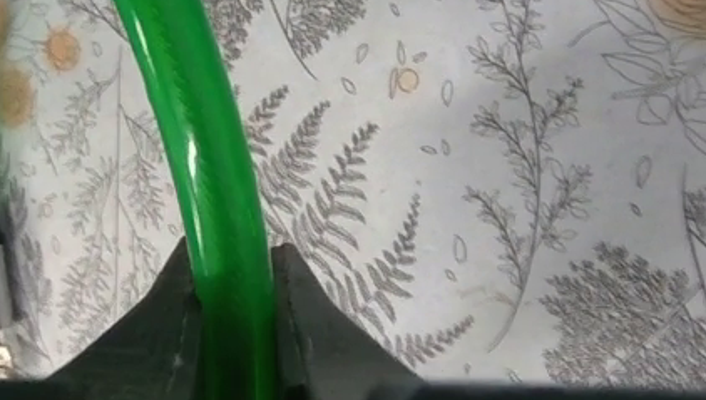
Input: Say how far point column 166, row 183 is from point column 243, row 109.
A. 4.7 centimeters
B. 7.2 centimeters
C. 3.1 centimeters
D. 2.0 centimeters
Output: A.
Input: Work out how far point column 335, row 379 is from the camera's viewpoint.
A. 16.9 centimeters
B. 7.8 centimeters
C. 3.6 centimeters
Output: B.
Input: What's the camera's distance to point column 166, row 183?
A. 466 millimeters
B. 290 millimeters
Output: B.
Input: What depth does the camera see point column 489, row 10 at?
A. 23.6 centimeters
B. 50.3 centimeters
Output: A.
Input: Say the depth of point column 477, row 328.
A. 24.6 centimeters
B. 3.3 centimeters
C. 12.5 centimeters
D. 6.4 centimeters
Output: A.
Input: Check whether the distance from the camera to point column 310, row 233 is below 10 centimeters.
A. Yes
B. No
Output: B.
